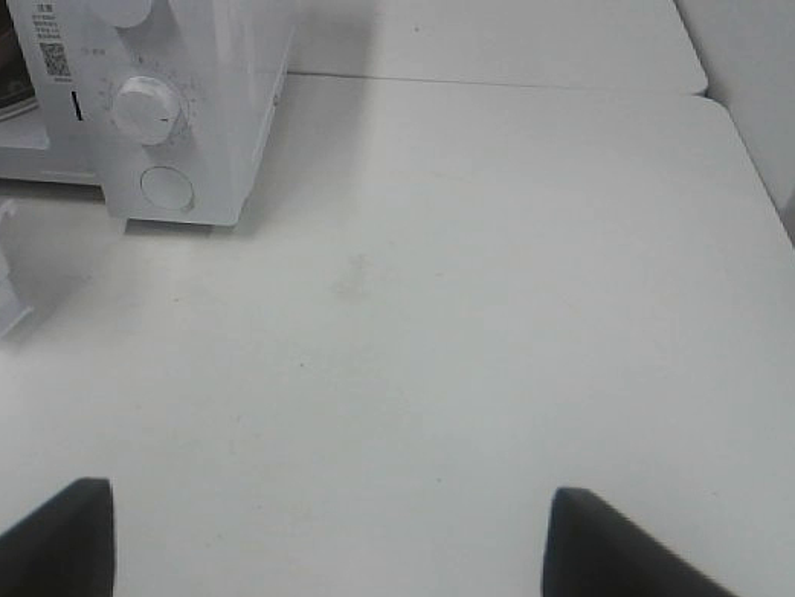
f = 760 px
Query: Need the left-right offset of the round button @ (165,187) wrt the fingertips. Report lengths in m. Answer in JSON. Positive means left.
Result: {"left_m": 0.106}
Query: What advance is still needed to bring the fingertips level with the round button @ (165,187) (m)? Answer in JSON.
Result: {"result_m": 0.414}
